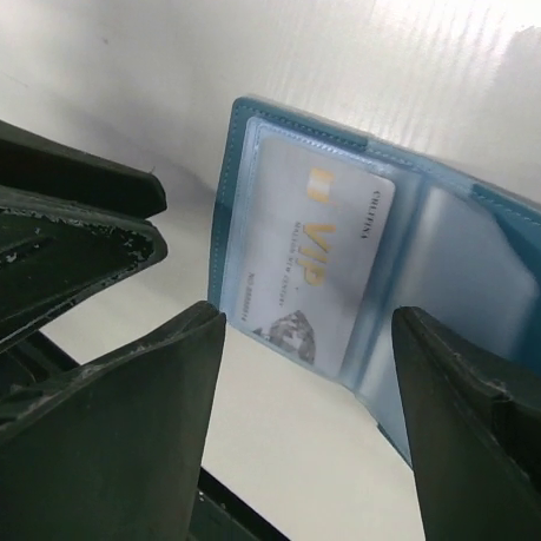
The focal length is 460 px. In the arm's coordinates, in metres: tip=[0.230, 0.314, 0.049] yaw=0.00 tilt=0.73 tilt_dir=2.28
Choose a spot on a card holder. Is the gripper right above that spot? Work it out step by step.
Card holder: pixel (342, 228)
Where the gripper would land: (352, 287)
Gap right in the picture ≈ -0.003 m
Gap up in the picture ≈ 0.023 m
Picture right, in the arm's axes = (cos(yaw), sin(yaw)) = (cos(0.00), sin(0.00)) = (1.000, 0.000)
Picture up, in the arm's axes = (-sin(yaw), cos(yaw)) = (0.000, 1.000)
Move = gap right * picture right + gap up * picture up = -0.003 * (1.000, 0.000) + 0.023 * (0.000, 1.000) = (-0.003, 0.023) m
Goal = tip + move = (0.230, 0.314) + (-0.003, 0.023) = (0.227, 0.337) m
Length of the move = sqrt((-0.003)^2 + 0.023^2) = 0.023 m
Lined up (within 0.02 m)? 0.023 >= 0.02, so no
